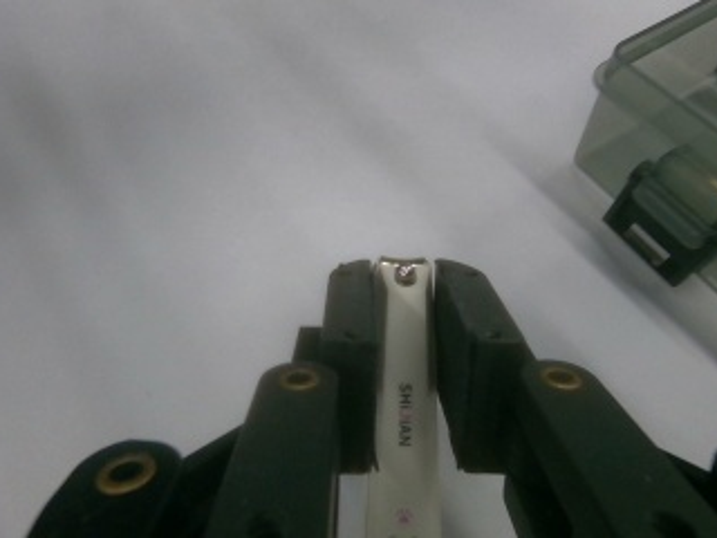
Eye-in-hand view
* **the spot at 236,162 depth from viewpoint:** 167 mm.
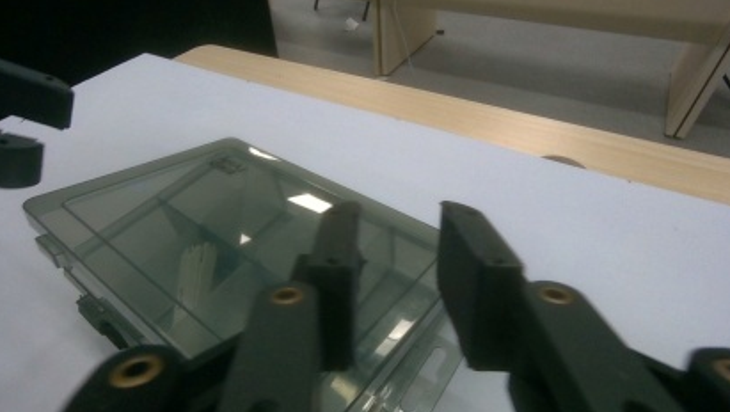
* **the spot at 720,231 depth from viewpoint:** 257 mm.
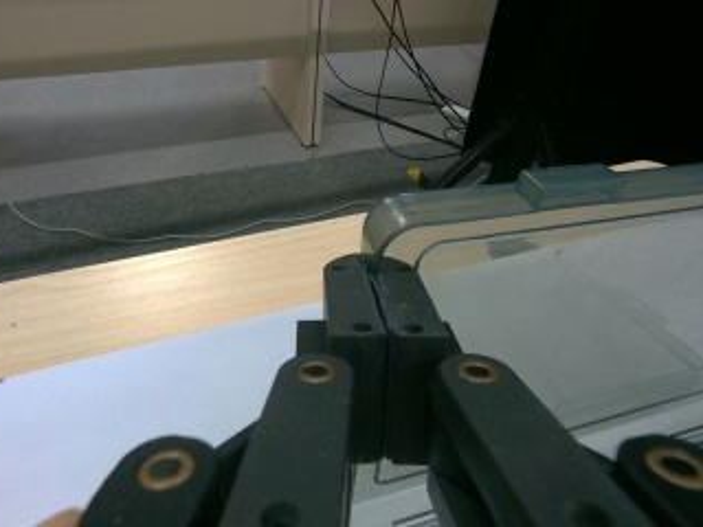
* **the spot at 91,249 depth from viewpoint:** 1257 mm.
